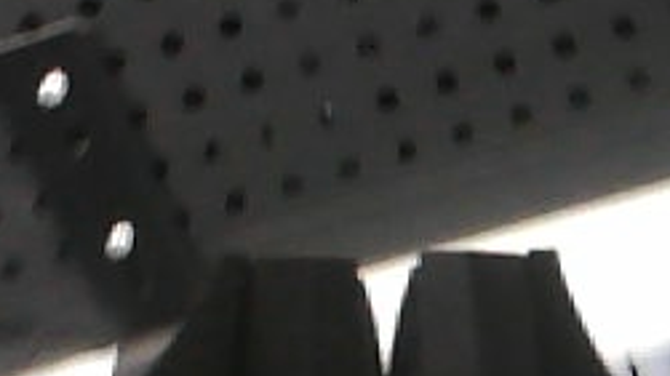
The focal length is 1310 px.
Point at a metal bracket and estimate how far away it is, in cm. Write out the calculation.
Location: (62, 108)
Opposite edges: (45, 202), (151, 152)
Span in the image = √((151 - 45)² + (202 - 152)²) = 117 px
Real span ≈ 3.1 cm
Depth = focal length · real span / span in the image = 1310 · 3.1 / 117 = 34.7 cm
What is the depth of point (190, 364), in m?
0.093
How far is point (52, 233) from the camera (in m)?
0.351
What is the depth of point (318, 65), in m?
0.337
